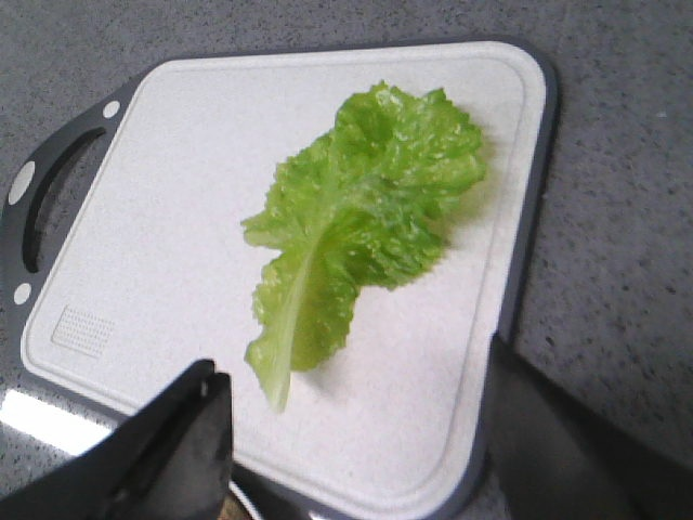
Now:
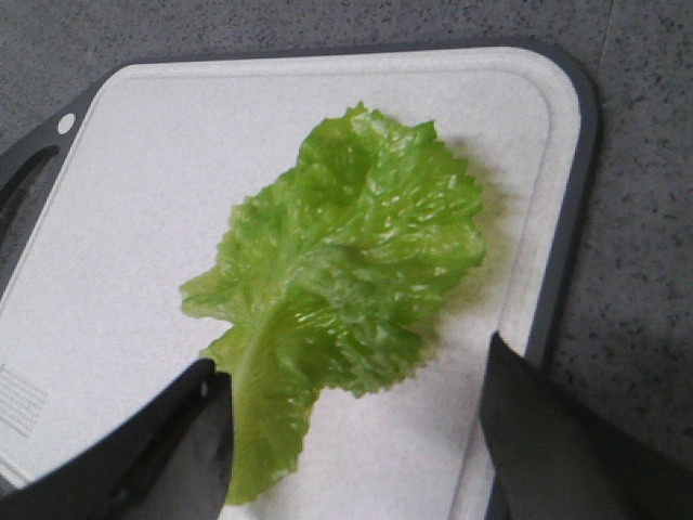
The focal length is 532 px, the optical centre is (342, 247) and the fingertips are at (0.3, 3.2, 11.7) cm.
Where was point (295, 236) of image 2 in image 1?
[336, 178]
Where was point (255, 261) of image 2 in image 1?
[300, 202]
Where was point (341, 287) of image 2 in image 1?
[382, 202]
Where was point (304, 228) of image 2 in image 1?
[343, 171]
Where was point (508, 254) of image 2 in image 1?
[498, 182]
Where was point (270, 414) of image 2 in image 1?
[323, 306]
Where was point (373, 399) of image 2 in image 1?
[402, 290]
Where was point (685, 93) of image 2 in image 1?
[616, 72]
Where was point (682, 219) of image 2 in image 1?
[617, 153]
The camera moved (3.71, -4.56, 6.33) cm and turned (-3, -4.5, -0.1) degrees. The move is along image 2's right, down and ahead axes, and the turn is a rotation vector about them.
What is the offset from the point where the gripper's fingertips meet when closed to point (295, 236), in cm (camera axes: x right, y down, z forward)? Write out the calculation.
Same point in image 1: (336, 178)
Lens distortion: small
With the camera's turn undone = (336, 178) rotated by (3, 4.5, 0.1) degrees = (378, 149)
Parallax in y = 149 - 236 = -87 px
Pixels from centre = 149 - 247 = -98 px
Depth = (focal length * move down - pixels from centre * move ahead) / parallax = (532 * (-4.56) - (-98) * 6.33) / (-87) = (-2425.92 - (-620.34)) / (-87) = -1805.58 / (-87) = 20.8 cm
Right of the camera = (x - centre x) * depth / focal length = (295 - 342) * 20.8 / 532 = -1.8 cm
Down from the camera = (y - centre y) * depth / focal length = (236 - 247) * 20.8 / 532 = -0.4 cm
From the fingertips = (right, down, depth) - fingertips = (-1.8, -0.4, 20.8) - (0.3, 3.2, 11.7) = (-2.1, -3.6, 9.1) cm
Between the fingers? no
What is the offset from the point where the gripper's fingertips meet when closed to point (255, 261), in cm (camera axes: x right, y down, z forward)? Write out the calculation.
Same point in image 1: (300, 202)
Lens distortion: small
With the camera's turn undone = (300, 202) rotated by (3, 4.5, 0.1) degrees = (342, 174)
Parallax in x = 342 - 255 = 87 px
Pixels from centre = 342 - 342 = 0 px
Depth = (focal length * move right - pixels from centre * move ahead) / parallax = (532 * 3.71 - 0 * 6.33) / 87 = (1973.72 - 0) / 87 = 1973.72 / 87 = 22.7 cm
Right of the camera = (x - centre x) * depth / focal length = (255 - 342) * 22.7 / 532 = -3.7 cm
Down from the camera = (y - centre y) * depth / focal length = (261 - 247) * 22.7 / 532 = 0.6 cm
From the fingertips = (right, down, depth) - fingertips = (-3.7, 0.6, 22.7) - (0.3, 3.2, 11.7) = (-4.0, -2.6, 11.0) cm
Between the fingers? no
